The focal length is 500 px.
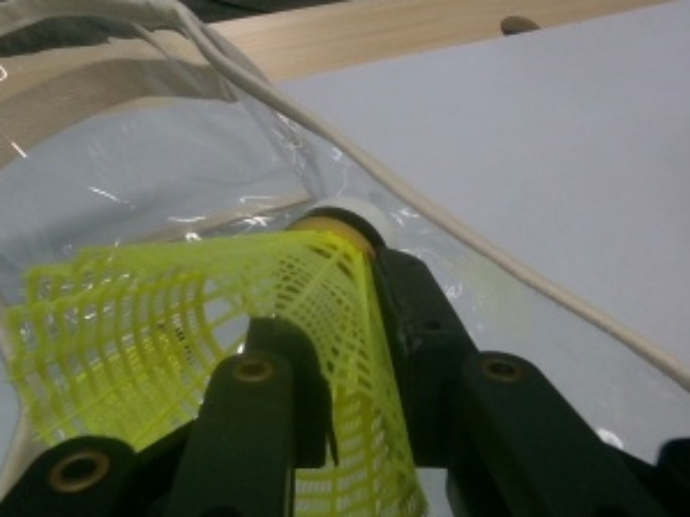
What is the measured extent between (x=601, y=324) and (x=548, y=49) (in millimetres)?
286

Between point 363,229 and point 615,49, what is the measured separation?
0.507m

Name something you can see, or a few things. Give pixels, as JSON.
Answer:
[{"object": "bag", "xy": [455, 231]}]

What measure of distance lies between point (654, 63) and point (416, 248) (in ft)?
1.180

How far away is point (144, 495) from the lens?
2.40 inches

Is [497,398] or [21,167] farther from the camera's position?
[21,167]

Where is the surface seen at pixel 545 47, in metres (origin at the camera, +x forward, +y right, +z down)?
(0.507, 0.195, -0.207)

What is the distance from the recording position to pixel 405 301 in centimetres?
9.1

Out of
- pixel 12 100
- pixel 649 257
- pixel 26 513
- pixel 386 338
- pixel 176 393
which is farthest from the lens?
pixel 649 257

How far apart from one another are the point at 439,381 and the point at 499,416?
0.016 m

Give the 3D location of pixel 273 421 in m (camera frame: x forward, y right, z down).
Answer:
(0.062, -0.009, 0.020)

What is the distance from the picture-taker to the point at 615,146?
465mm

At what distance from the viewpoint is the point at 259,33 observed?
0.459 metres

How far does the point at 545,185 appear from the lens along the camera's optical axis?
42.5 cm

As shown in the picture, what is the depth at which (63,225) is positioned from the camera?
313 millimetres

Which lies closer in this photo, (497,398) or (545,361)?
(497,398)

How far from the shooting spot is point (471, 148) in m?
0.425

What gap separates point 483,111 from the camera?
44.8cm
